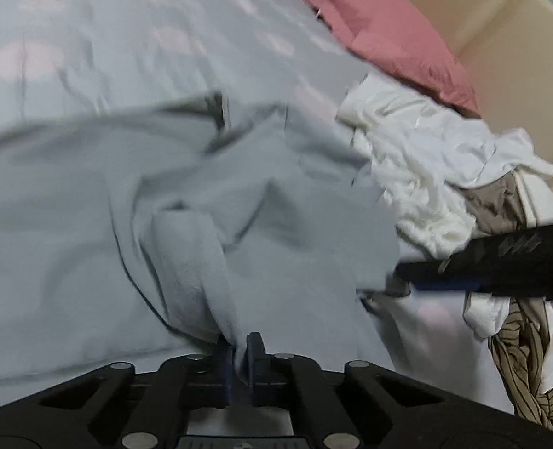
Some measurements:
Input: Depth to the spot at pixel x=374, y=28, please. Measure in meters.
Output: 0.701
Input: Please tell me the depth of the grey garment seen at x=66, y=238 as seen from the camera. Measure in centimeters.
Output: 16.1
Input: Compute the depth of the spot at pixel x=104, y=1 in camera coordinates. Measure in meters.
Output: 0.338
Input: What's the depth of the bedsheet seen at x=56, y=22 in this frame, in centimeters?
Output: 27.0
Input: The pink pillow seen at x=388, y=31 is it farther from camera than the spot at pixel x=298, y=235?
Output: yes
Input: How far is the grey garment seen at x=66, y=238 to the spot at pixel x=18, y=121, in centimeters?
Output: 11.0
